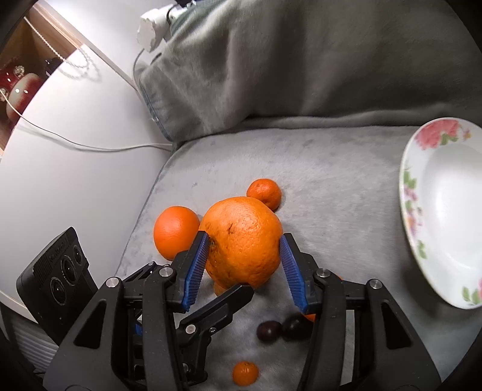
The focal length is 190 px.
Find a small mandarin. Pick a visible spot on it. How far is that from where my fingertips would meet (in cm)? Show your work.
Where the fingertips would meet: at (243, 241), depth ≈ 12.9 cm
Small mandarin: at (264, 193), depth ≈ 18.6 cm
Forward = object depth - fingertip depth = 18.6 - 12.9 = 5.7 cm
Right of the fingertips ≈ 2.1 cm
Down from the fingertips ≈ -3.3 cm
Straight-line distance = √(forward² + right² + down²) = √(5.7² + 2.1² + (-3.3)²) = 6.9 cm
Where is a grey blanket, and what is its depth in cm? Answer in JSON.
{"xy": [301, 60], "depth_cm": 16.4}
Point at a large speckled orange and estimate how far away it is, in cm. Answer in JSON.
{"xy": [242, 240], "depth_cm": 12.4}
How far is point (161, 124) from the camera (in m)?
0.340
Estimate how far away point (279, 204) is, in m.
0.200
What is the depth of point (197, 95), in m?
0.273
